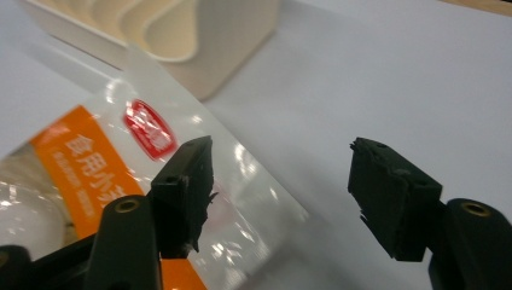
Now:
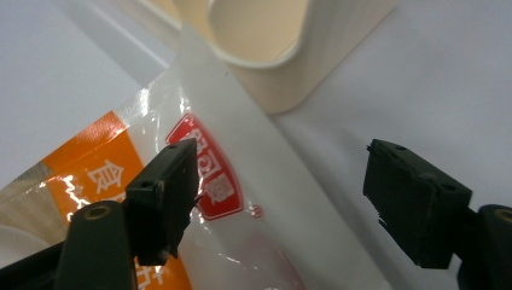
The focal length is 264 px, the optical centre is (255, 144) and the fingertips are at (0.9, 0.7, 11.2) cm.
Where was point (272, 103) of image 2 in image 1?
[194, 91]
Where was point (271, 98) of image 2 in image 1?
[191, 85]
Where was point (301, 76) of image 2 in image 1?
[208, 70]
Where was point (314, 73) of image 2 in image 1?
[219, 70]
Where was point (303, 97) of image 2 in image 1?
[216, 88]
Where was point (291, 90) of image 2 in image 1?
[204, 79]
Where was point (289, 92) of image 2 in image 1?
[203, 81]
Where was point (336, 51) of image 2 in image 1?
[234, 57]
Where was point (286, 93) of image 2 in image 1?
[201, 82]
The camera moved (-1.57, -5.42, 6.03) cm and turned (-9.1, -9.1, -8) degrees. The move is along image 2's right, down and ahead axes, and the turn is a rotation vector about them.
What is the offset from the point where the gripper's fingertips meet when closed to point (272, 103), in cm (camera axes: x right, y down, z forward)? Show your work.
Match in image 1: (194, 91)
Lens distortion: small
Corrected for the turn = (194, 91) rotated by (9.1, 9.1, 8) degrees = (246, 42)
Shift in y = 42 - 103 = -61 px
Pixels from centre = 42 - 144 = -102 px
Depth = (focal length × move down - pixels from centre × move ahead) / shift = (264 × (-5.42) - (-102) × 6.03) / (-61) = (-1430.88 - (-615.06)) / (-61) = -815.82 / (-61) = 13.4 cm
Right of the camera = (x - centre x) × depth / focal length = (272 - 255) × 13.4 / 264 = 0.9 cm
Down from the camera = (y - centre y) × depth / focal length = (103 - 144) × 13.4 / 264 = -2.1 cm
Offset = (right, down, depth) - fingertips = (0.9, -2.1, 13.4) - (0.9, 0.7, 11.2) = (0.0, -2.8, 2.2) cm
If I closed now, would that point be between the fingertips? no
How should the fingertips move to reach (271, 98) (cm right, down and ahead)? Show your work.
Match in image 1: (191, 85)
Lens distortion: small
Corrected for the turn = (191, 85) rotated by (9.1, 9.1, 8) degrees = (244, 35)
Shift in y = 35 - 98 = -63 px
Pixels from centre = 35 - 144 = -109 px
Depth = (focal length × move down - pixels from centre × move ahead) / shift = (264 × (-5.42) - (-109) × 6.03) / (-63) = (-1430.88 - (-657.27)) / (-63) = -773.61 / (-63) = 12.3 cm
Right of the camera = (x - centre x) × depth / focal length = (271 - 255) × 12.3 / 264 = 0.7 cm
Down from the camera = (y - centre y) × depth / focal length = (98 - 144) × 12.3 / 264 = -2.1 cm
Offset = (right, down, depth) - fingertips = (0.7, -2.1, 12.3) - (0.9, 0.7, 11.2) = (-0.2, -2.8, 1.1) cm
If I closed now, would that point be between the fingertips? no
